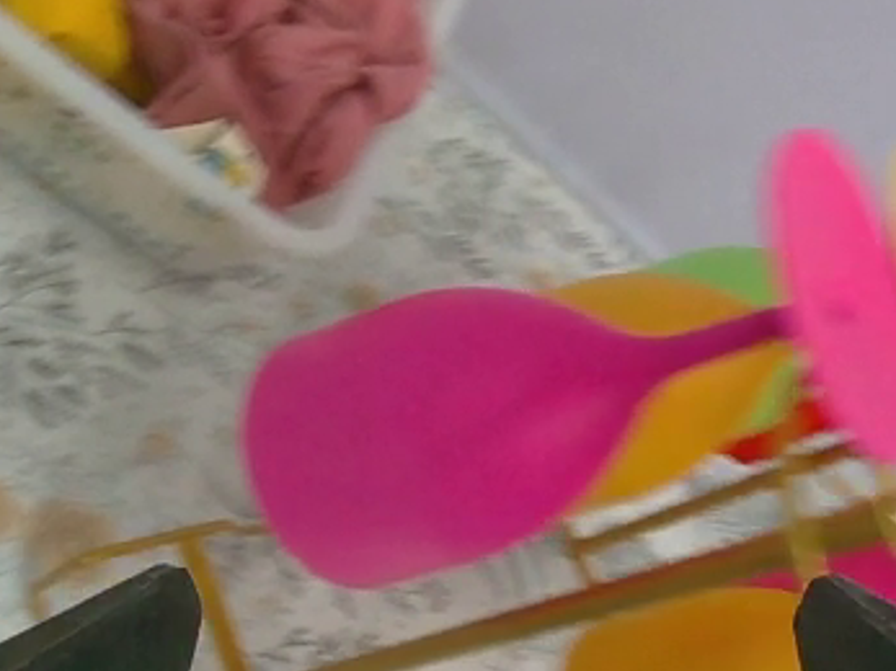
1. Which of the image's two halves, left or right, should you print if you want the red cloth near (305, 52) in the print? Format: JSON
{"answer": "left"}
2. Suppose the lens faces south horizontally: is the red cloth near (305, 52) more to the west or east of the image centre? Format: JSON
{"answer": "east"}
